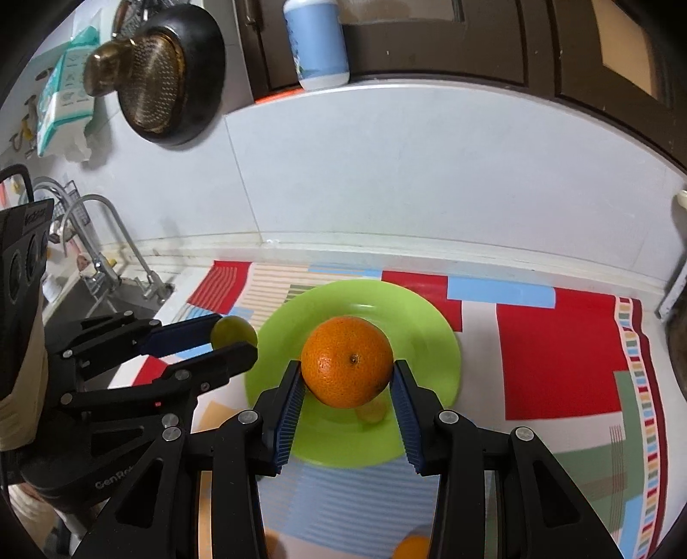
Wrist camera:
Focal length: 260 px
1. What's the depth of the green plate at <421, 327> in this frame (cm)?
Depth: 27.2 cm.
2. What depth does the camera see the small yellowish fruit at <372, 413> at (cm)?
Its depth is about 20.5 cm.
3. Distance from the small yellowish fruit at <372, 413> to the green plate at <421, 327> (cm)?
The distance is about 11.0 cm.
4. How far is it from the patchwork mat at <558, 357> over to the green fruit at <234, 332> (cm)?
It's about 32.3 cm.
5. Could you work out the distance between the surface at <255, 389> and the surface at <319, 435> (cm)?
Around 7.9 cm, point to point.
6. From the camera, how far is the green fruit at <234, 332> (cm)?
It's 14.9 cm away.
7. how far is the surface at <439, 86> from the surface at <384, 136> in real life
(in cm)
Straight line: 8.2 cm.
8. Tell me the distance from the camera to the patchwork mat at <558, 357>. (in cm)
It's roughly 22.5 cm from the lens.
